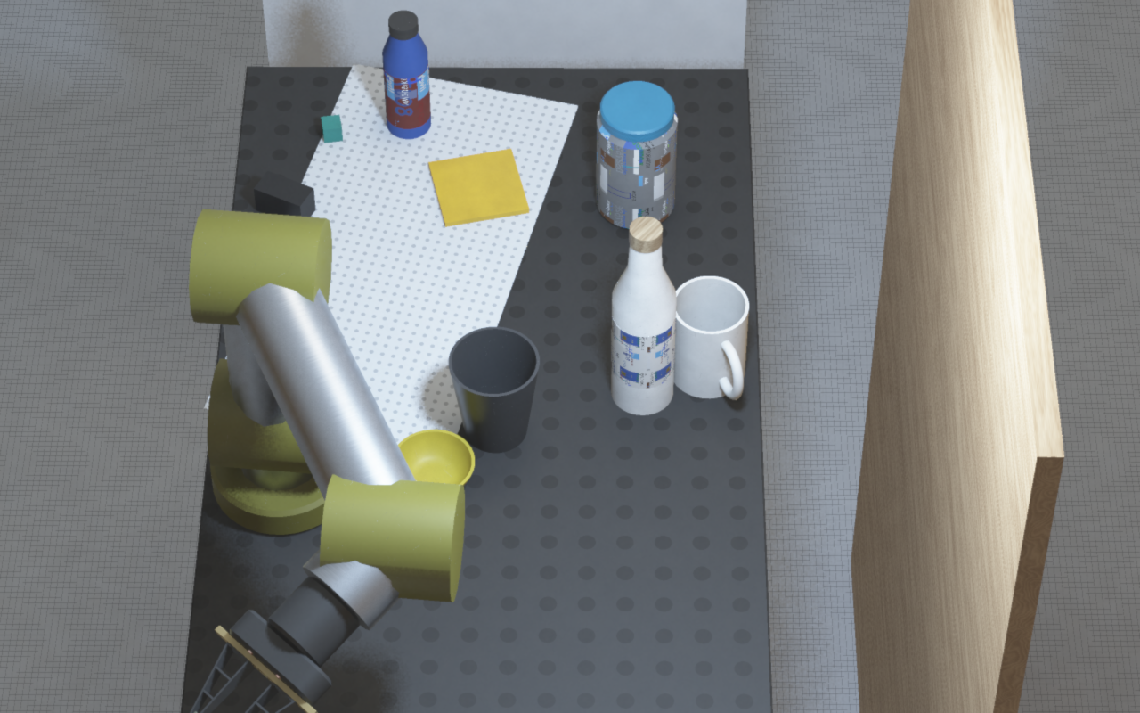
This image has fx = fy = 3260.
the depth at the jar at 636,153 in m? ~3.18 meters
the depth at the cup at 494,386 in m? ~3.11 meters
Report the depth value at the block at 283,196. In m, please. ~3.26 meters
